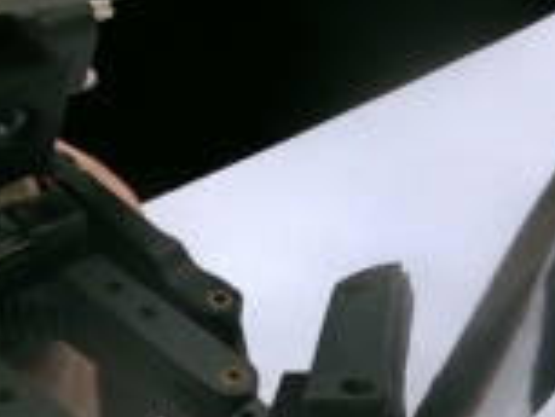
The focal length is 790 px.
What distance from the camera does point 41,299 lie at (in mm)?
167

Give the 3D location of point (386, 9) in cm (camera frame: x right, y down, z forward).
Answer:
(11.9, -21.1, 85.3)

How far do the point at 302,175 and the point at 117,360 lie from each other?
0.300 m

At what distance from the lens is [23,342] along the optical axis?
172 millimetres

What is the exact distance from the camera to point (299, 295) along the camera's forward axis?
35.8cm

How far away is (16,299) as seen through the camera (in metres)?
0.165

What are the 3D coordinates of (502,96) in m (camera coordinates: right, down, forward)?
(0.137, -0.069, 0.472)

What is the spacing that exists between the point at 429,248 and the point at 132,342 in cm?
22.0

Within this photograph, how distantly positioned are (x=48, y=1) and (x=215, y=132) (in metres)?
0.667

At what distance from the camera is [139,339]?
0.160 meters

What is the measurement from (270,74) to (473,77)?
335mm

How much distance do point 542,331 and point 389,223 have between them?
1.031ft

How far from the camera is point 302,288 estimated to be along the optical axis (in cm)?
36.3

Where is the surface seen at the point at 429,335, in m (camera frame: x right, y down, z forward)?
(0.061, 0.051, 0.307)

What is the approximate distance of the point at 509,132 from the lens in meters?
0.431

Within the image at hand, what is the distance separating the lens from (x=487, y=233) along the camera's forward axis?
353mm

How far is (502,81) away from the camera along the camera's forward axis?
1.618 ft
